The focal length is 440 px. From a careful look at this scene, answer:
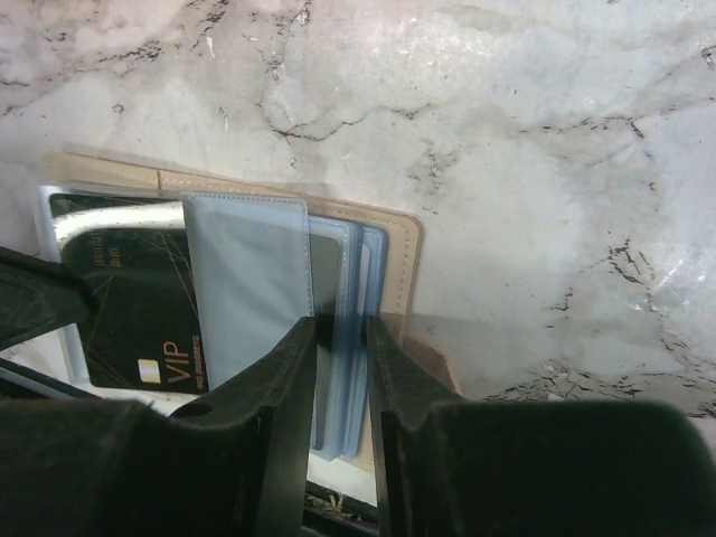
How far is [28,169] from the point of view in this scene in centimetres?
20.1

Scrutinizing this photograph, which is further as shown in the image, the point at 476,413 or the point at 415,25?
the point at 415,25

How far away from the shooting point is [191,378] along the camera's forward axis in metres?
0.183

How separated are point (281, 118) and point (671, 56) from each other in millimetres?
109

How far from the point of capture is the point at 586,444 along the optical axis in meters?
0.032

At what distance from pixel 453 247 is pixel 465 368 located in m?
0.042

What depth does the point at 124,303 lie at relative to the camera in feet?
0.572

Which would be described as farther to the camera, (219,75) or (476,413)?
(219,75)

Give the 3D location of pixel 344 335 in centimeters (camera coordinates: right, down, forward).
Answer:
(-0.6, 2.2, 15.2)

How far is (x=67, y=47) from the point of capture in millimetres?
171

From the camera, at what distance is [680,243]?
115mm

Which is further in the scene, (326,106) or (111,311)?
(111,311)

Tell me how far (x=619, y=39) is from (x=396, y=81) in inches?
2.26

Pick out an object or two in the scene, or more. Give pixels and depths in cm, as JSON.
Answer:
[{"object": "black plastic card", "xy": [123, 320], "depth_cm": 17.7}]

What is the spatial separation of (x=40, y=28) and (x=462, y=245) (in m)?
0.185

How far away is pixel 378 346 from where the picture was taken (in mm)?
112

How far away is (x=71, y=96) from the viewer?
0.583ft

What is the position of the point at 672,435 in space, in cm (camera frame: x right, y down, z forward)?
(2.3, 1.2, 3.2)
